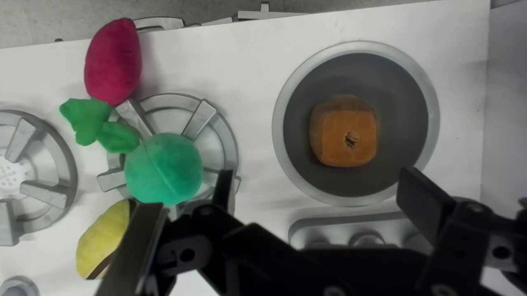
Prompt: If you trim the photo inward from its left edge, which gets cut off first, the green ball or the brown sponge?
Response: The green ball

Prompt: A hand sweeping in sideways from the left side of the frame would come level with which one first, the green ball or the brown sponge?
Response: The green ball

